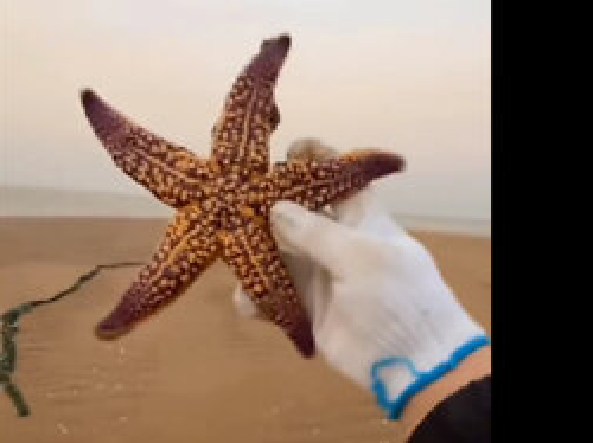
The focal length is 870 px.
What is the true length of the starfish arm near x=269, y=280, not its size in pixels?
roughly 9.5 centimetres
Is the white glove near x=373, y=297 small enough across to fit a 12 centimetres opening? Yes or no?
yes
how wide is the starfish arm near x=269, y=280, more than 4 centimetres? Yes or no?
no
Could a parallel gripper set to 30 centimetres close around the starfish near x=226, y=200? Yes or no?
yes
